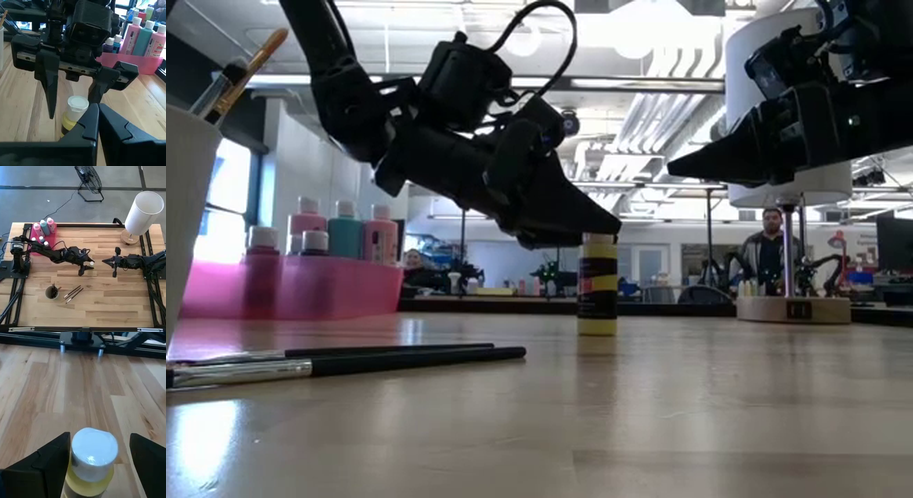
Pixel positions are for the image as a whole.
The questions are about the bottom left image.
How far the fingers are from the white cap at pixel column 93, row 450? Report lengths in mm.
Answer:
29 mm
